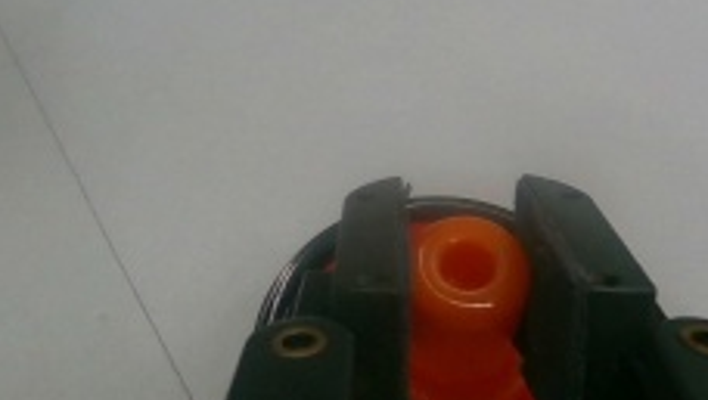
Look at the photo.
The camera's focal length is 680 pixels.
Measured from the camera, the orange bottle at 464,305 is four inches away.
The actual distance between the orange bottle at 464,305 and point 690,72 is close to five inches.
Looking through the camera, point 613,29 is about eight inches away.
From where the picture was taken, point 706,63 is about seven inches away.
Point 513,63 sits seven inches from the camera.
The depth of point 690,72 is seven inches.
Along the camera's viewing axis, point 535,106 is seven inches out.
